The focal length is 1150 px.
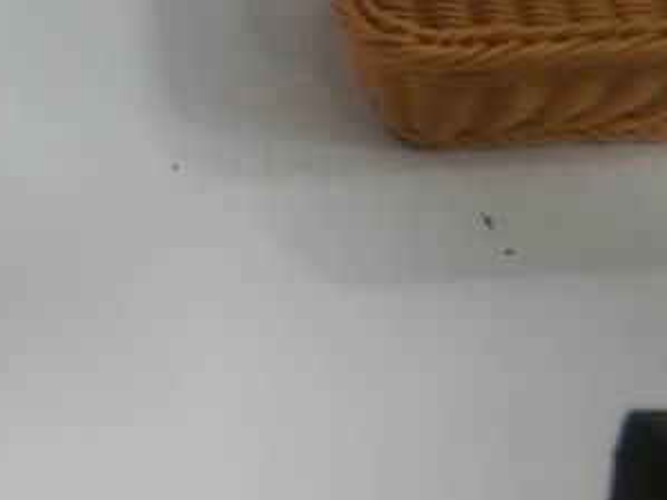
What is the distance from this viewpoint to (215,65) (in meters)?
0.514

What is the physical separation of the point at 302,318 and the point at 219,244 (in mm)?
47

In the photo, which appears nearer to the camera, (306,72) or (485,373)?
(485,373)

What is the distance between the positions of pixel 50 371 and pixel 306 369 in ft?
0.303

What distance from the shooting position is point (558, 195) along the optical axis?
18.86 inches

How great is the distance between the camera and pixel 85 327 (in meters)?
0.420

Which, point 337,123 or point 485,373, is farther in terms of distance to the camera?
point 337,123

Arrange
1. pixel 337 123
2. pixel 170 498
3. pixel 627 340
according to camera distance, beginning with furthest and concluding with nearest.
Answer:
pixel 337 123 → pixel 627 340 → pixel 170 498

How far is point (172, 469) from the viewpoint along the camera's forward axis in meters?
0.388

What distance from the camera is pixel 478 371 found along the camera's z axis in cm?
42.4

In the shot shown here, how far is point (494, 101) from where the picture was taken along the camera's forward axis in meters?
0.445

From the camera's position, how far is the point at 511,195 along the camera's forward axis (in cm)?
47.7

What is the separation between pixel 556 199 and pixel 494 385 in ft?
0.310

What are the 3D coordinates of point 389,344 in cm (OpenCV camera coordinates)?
(2.0, 3.5, 42.7)

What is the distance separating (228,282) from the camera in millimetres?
438

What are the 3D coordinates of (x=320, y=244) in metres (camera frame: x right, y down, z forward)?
(-0.005, -0.002, 0.453)

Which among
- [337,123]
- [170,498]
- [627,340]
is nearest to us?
[170,498]

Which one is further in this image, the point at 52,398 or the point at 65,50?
the point at 65,50

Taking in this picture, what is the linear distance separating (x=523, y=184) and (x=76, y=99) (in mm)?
193

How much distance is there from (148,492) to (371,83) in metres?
0.175

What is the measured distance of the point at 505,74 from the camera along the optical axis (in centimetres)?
41.8

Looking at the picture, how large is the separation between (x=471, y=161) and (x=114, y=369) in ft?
0.573

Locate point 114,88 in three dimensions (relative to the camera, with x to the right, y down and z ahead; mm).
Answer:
(-96, -71, 500)
